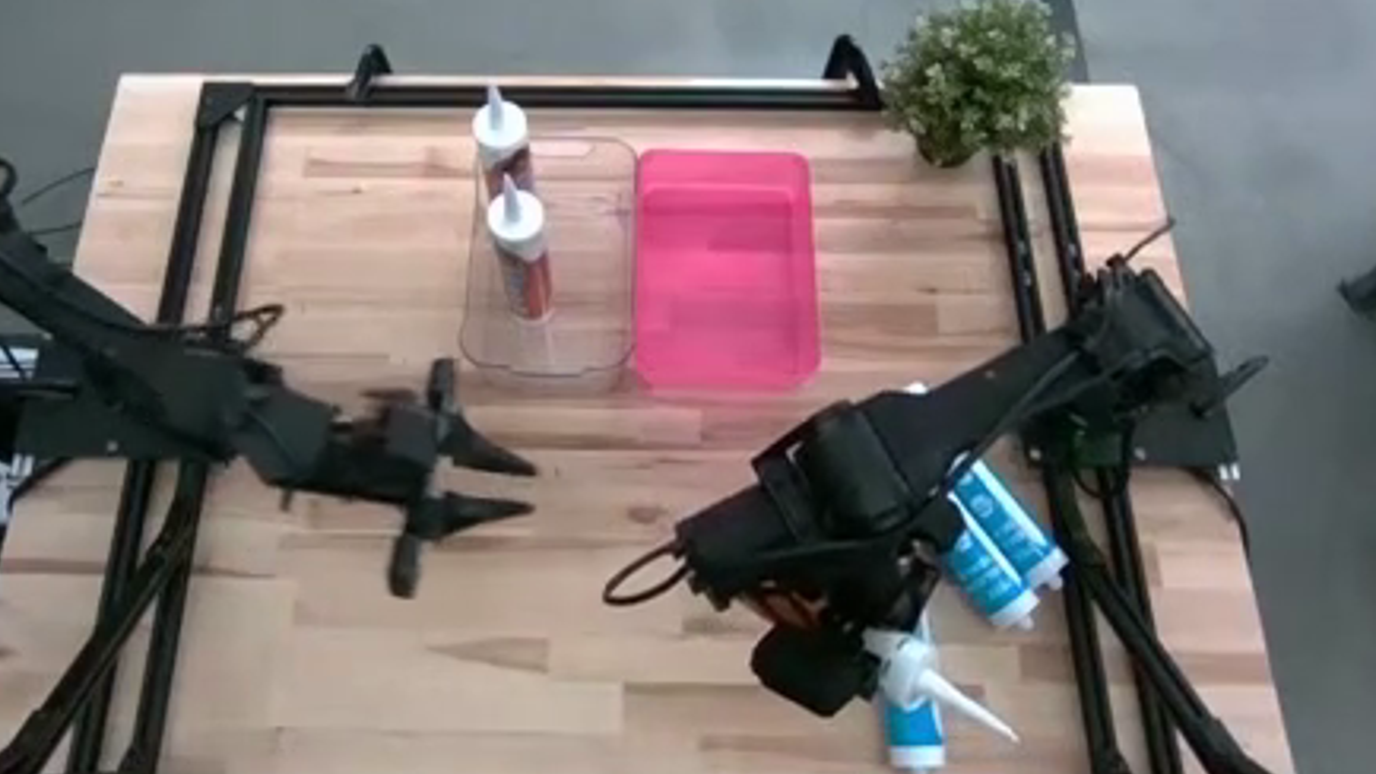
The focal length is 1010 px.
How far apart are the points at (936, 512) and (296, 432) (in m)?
0.453
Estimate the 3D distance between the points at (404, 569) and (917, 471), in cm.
36.2
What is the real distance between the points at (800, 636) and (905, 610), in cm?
10.3
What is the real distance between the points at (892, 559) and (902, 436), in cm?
13.3
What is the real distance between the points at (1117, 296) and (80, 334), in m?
0.691
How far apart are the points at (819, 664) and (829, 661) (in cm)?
0.6
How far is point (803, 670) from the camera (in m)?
0.650
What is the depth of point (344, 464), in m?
0.746
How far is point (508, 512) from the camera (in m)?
0.766
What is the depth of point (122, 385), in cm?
87.8
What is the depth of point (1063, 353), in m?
0.606
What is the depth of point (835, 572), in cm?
65.9
